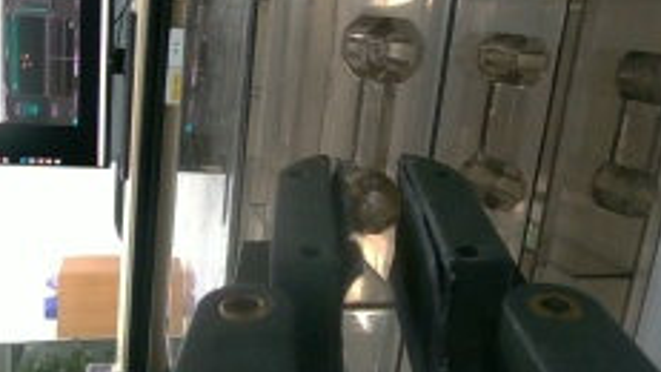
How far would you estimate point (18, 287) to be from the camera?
3.190 meters

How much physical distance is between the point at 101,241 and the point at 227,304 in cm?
332.0

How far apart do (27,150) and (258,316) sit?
2.060 m

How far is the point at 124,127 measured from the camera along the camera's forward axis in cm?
186.5

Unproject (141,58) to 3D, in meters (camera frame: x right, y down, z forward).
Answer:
(-0.413, -0.279, 1.329)

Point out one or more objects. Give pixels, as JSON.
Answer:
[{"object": "small clear knob", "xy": [367, 198]}]

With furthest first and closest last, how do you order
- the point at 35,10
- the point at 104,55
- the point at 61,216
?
the point at 61,216 → the point at 104,55 → the point at 35,10

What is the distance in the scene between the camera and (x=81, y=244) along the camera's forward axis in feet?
10.362

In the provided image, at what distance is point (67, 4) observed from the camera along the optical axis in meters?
1.681

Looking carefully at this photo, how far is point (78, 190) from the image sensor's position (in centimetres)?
305.2

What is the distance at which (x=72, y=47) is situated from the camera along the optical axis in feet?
5.732

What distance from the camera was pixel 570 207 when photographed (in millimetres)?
143

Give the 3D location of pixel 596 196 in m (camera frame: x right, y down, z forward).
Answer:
(0.061, 0.002, 0.146)

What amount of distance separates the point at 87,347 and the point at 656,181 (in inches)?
136.98

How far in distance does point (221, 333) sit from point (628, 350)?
0.043 metres

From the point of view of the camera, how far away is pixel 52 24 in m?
1.703

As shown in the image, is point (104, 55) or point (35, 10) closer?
point (35, 10)

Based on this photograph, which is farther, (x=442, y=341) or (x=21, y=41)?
(x=21, y=41)
